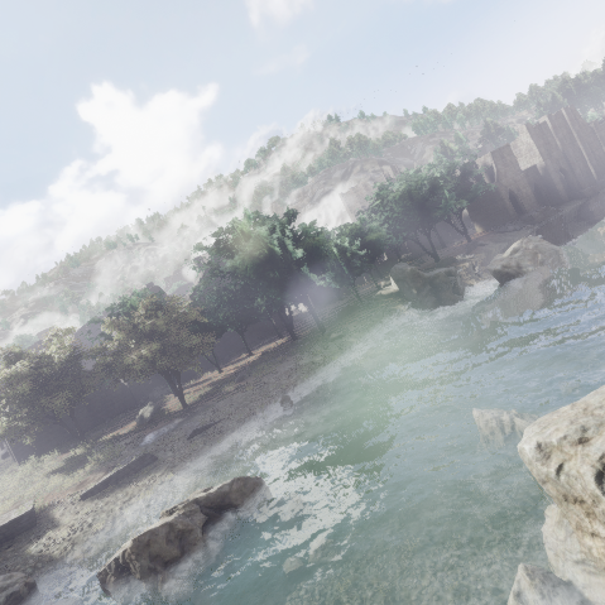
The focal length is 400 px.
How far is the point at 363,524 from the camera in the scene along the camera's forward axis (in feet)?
45.2

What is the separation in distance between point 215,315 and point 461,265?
2820 centimetres

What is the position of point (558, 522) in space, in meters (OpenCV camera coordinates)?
(5.23, 4.46, 9.16)

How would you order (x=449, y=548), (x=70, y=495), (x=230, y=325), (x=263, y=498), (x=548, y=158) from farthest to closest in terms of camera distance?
(x=548, y=158)
(x=230, y=325)
(x=70, y=495)
(x=263, y=498)
(x=449, y=548)

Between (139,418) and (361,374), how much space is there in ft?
55.0

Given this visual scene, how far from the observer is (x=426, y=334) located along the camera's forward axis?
98.2 ft

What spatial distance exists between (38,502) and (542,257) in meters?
36.7

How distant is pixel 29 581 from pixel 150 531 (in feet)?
22.0

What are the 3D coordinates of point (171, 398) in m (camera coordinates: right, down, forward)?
(-11.27, 8.04, 34.59)

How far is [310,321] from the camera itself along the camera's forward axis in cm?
4592

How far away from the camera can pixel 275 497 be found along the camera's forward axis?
16163 mm

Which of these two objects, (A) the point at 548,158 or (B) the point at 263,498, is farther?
(A) the point at 548,158

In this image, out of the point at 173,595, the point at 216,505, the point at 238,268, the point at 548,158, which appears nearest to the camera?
the point at 173,595

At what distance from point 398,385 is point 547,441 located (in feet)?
48.3

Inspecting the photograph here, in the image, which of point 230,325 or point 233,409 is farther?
point 230,325

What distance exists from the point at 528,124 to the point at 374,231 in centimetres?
3423

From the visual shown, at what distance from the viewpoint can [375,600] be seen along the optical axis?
10.9 m

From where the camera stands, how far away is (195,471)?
2076cm

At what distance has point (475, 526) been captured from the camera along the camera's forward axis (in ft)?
39.5

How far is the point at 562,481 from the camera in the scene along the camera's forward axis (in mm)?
8129

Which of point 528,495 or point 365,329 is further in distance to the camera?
point 365,329

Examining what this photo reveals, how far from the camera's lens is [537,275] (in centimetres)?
2888

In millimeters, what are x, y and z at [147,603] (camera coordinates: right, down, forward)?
(-5007, 9506, 13534)
